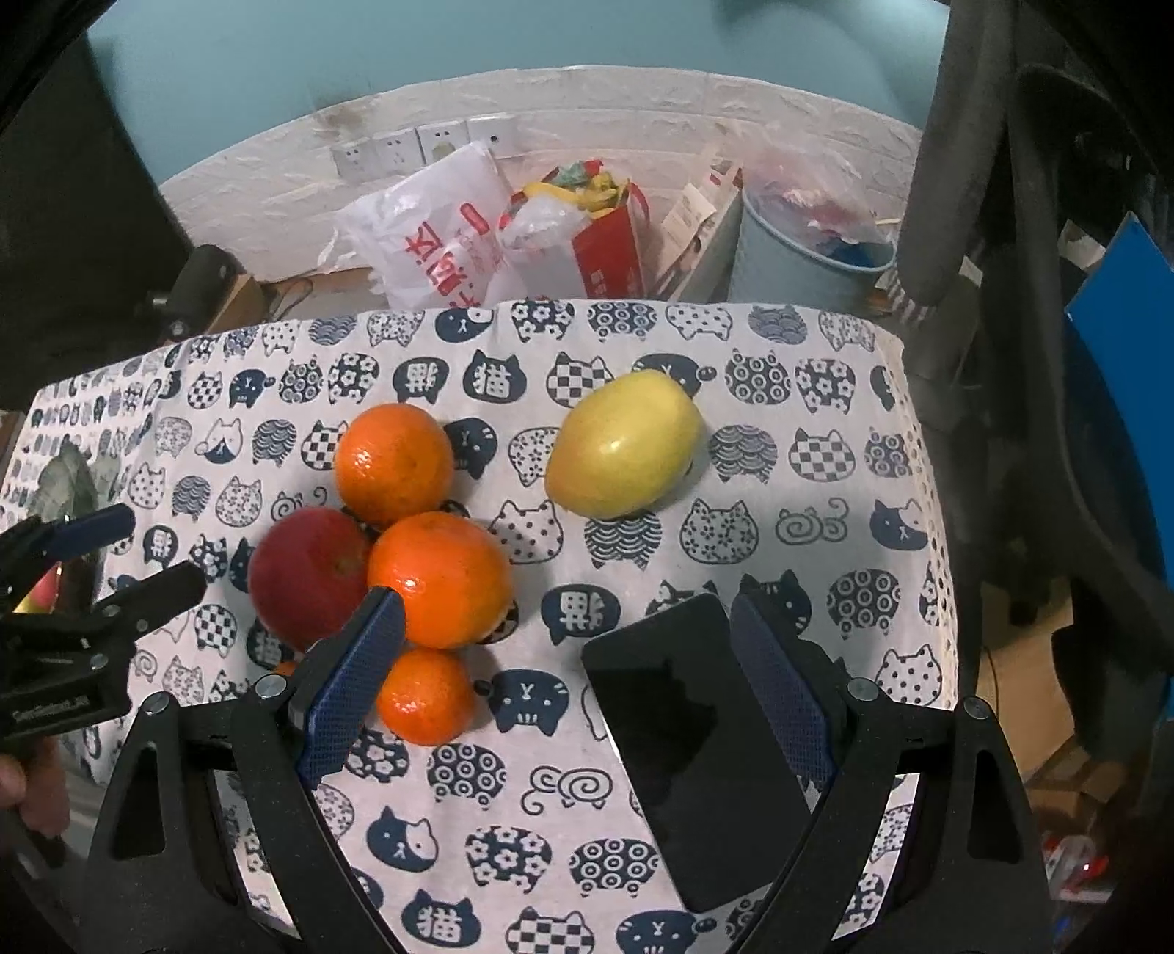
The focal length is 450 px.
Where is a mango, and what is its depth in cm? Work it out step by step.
Location: (624, 445)
Endpoints: (560, 505), (686, 392)
Apparent size = sqrt((686 - 560)^2 + (505 - 392)^2) = 169 px
Actual size ≈ 7.9 cm
Distance = focal length * actual size / apparent size = 450 * 7.9 / 169 = 21.0 cm
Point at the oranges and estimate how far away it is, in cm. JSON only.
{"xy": [439, 580], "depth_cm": 17.6}
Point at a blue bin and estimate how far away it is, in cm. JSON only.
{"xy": [808, 257], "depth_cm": 45.4}
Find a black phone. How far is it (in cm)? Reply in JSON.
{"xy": [698, 742], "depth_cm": 17.7}
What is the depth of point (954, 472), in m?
0.61
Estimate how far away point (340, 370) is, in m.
0.27
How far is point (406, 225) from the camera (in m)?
0.57
